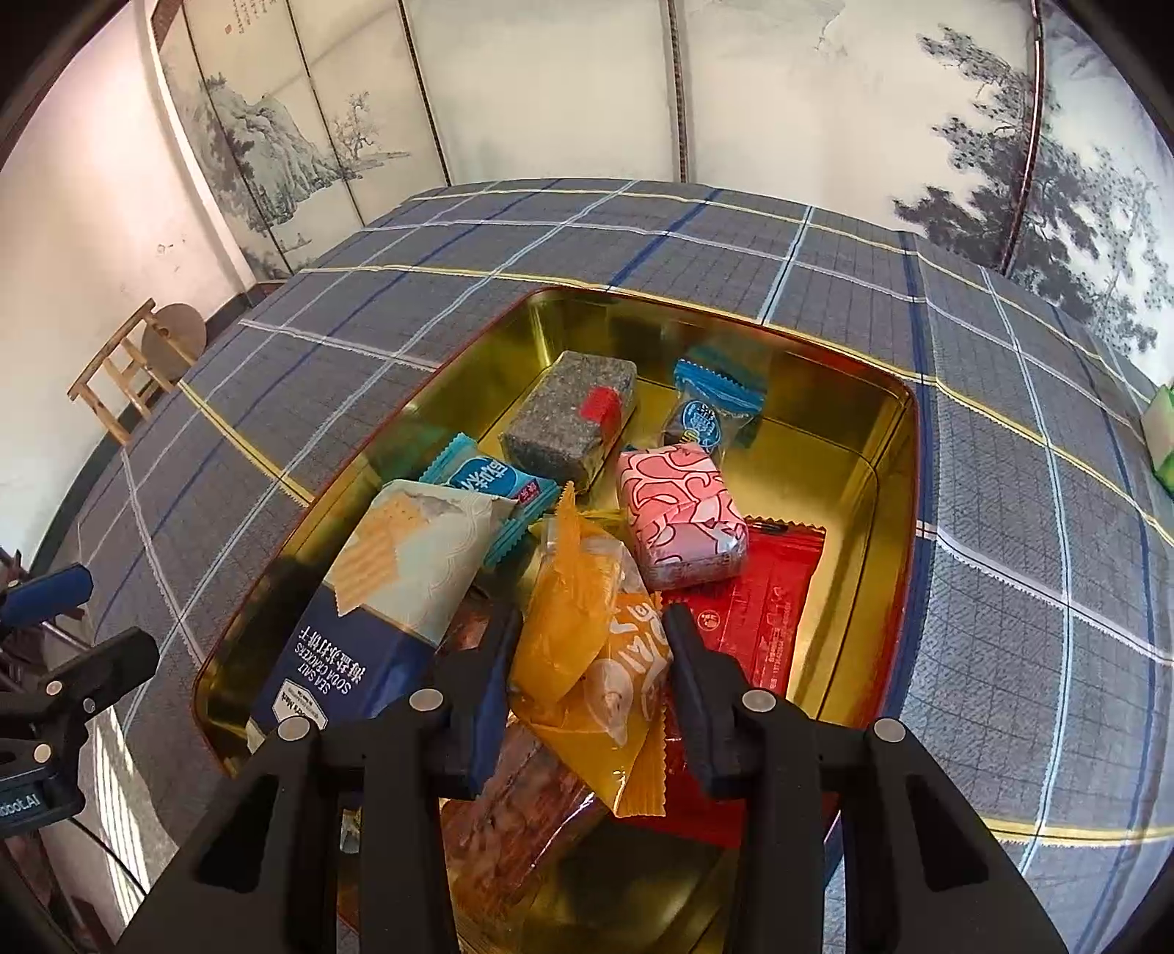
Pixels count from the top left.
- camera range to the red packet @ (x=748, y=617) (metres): 0.13
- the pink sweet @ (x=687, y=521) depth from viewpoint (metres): 0.13
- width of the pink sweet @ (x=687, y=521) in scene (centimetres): 3
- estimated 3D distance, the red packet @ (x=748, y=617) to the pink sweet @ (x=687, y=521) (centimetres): 4
